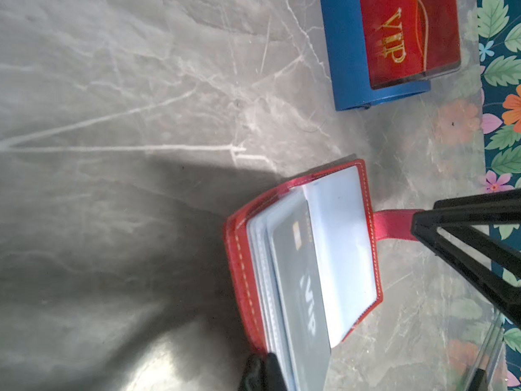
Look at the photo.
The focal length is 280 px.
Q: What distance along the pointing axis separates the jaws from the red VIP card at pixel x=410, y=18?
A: ~13.7 cm.
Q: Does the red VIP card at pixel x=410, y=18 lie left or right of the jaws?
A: Right.
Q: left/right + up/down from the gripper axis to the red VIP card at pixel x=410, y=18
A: 8.6 cm to the right and 10.6 cm up.
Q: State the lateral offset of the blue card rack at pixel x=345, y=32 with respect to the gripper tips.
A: 4.8 cm to the right.
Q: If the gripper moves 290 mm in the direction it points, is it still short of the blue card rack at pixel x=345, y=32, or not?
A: No.
